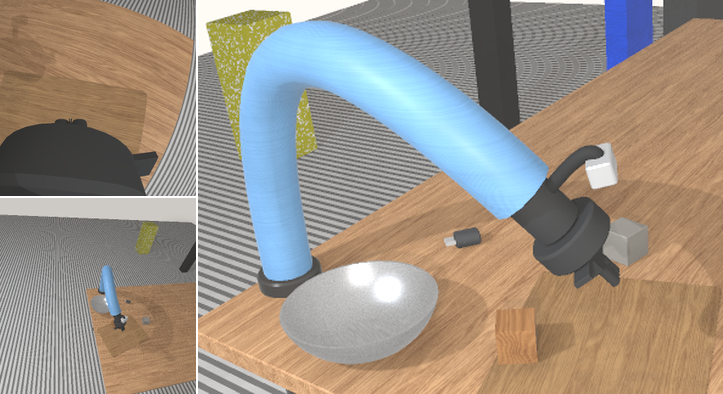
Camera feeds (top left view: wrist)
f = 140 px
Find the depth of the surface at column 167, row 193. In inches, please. 30.8 in
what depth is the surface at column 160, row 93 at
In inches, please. 10.4 in
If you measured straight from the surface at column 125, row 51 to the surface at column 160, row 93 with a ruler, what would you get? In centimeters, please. 11.3 cm
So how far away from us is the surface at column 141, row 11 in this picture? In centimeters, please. 115.3 cm
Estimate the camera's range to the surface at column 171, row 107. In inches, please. 10.1 in
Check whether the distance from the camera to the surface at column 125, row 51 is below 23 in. Yes
